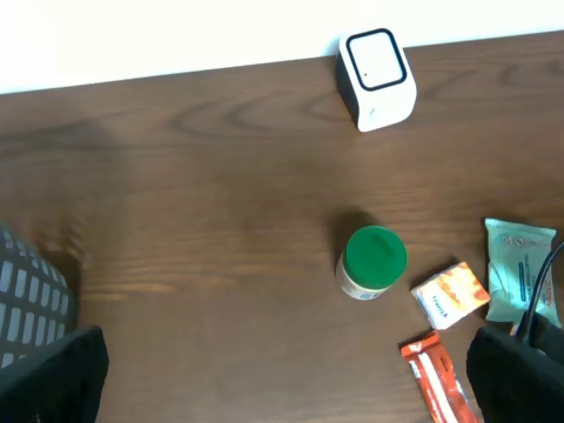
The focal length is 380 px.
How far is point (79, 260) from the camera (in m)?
0.490
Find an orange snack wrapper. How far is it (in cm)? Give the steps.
Position in the image: (424, 353)
Edges: (422, 392), (455, 376)
Size in the image = sqrt((455 - 422)^2 + (392 - 376)^2) = 37 px
Physical size: about 4.2 cm
Depth = focal length * physical size / size in the image = 380 * 4.2 / 37 = 43.1 cm
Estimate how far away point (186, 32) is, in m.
0.558
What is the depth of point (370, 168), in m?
0.547
